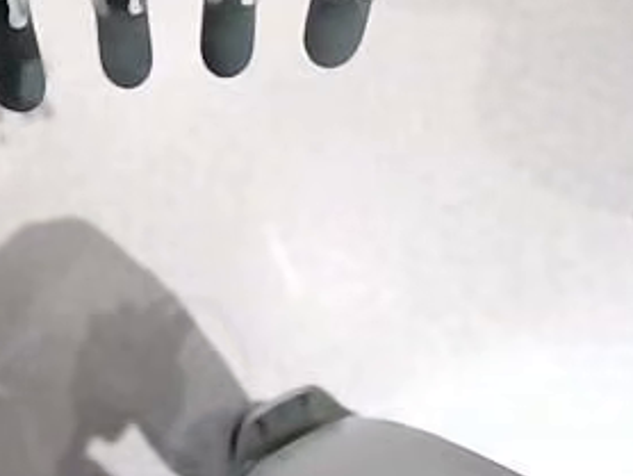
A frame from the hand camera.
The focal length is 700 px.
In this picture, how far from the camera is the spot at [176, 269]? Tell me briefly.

The z-distance from the camera to the spot at [176, 269] is 459 mm.

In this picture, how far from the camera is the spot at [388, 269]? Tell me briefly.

The z-distance from the camera to the spot at [388, 269] is 469 mm.

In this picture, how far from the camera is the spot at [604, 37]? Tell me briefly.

The z-distance from the camera to the spot at [604, 37] is 487 mm.

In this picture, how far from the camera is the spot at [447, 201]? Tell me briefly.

The z-distance from the camera to the spot at [447, 201] is 475 mm.

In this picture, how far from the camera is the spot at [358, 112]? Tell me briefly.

The z-distance from the camera to the spot at [358, 112] is 473 mm.

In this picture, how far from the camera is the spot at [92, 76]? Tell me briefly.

The z-distance from the camera to the spot at [92, 76] is 455 mm.

